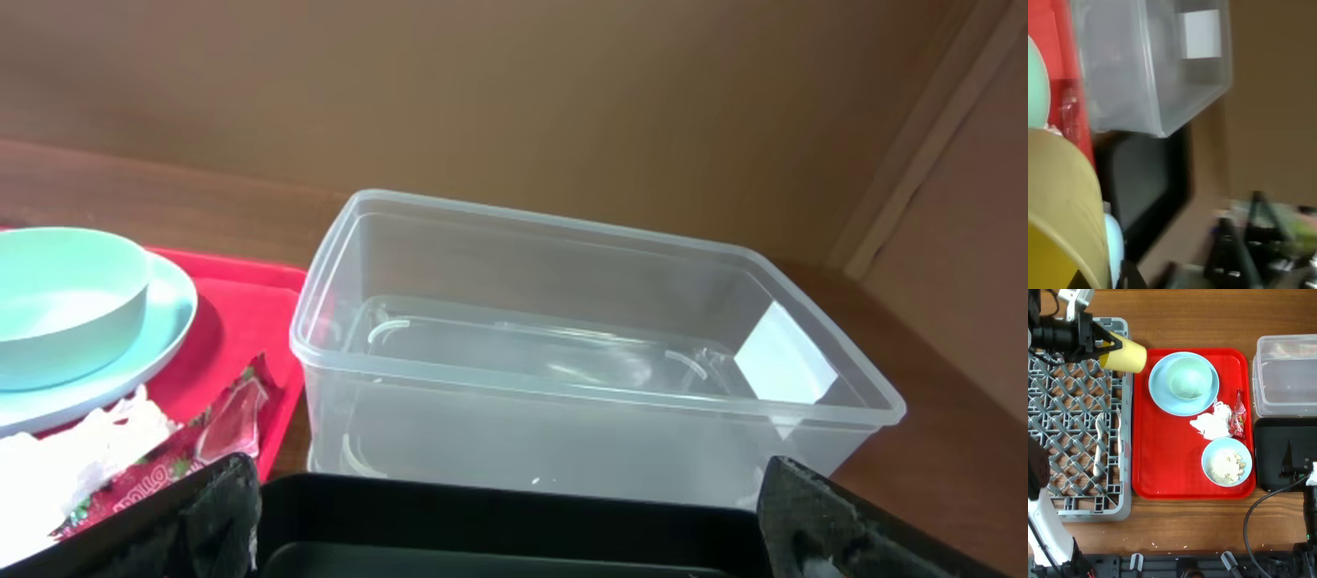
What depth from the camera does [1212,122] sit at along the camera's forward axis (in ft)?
3.034

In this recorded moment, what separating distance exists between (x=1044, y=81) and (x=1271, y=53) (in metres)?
0.678

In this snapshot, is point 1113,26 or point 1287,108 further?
point 1287,108

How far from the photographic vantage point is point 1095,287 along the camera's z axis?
73 mm

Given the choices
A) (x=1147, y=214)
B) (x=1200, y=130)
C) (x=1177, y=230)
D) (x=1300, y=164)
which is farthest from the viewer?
(x=1300, y=164)

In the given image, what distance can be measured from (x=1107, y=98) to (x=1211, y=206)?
0.522 metres

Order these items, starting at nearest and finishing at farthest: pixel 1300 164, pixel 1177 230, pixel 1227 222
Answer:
pixel 1227 222 → pixel 1177 230 → pixel 1300 164

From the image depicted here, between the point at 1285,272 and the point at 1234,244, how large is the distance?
0.247 feet

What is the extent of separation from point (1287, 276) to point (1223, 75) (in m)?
0.351

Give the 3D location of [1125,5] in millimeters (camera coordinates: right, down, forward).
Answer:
(-50, -146, 403)

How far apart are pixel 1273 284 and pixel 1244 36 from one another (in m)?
0.608

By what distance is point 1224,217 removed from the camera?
18.78 inches

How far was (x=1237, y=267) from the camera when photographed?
46.2 centimetres

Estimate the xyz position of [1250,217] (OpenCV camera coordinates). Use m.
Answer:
(0.103, 0.099, 0.548)

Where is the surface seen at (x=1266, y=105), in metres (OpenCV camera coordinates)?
(0.213, -0.091, 0.946)

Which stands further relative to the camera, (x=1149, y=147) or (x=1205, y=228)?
(x=1205, y=228)

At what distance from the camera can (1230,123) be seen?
99.1 cm

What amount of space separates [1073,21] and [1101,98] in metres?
0.101

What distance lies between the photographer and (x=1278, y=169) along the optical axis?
3.213 ft

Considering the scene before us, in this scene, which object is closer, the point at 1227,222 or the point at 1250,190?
the point at 1227,222

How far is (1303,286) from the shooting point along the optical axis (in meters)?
0.468

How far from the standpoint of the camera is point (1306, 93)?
907 millimetres

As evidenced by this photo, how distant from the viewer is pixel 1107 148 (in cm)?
52.3
